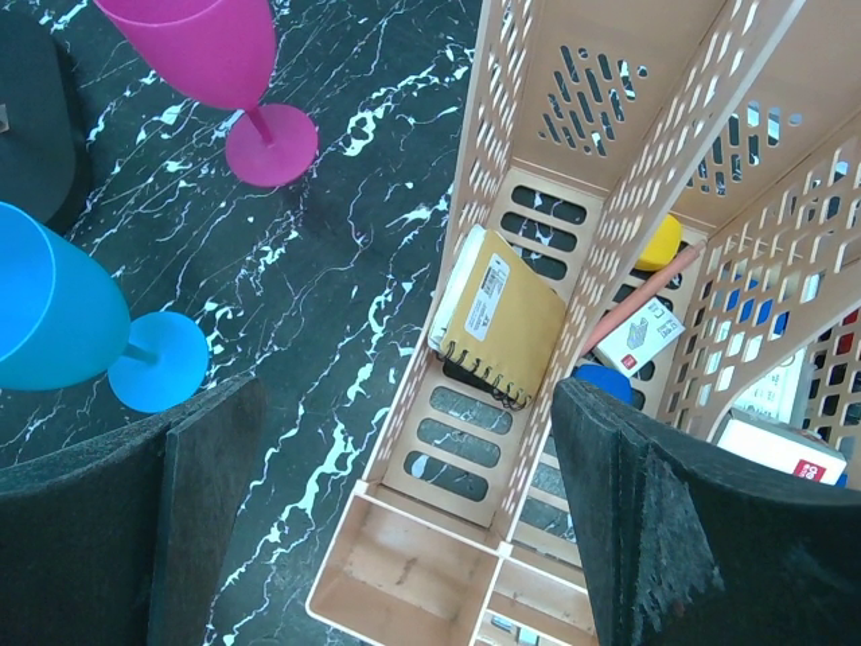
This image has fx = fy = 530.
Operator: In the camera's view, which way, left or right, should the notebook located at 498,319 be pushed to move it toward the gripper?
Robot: left
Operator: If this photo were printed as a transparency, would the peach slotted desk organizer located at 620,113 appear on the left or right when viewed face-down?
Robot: left
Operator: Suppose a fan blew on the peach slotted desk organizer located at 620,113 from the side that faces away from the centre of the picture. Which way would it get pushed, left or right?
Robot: left
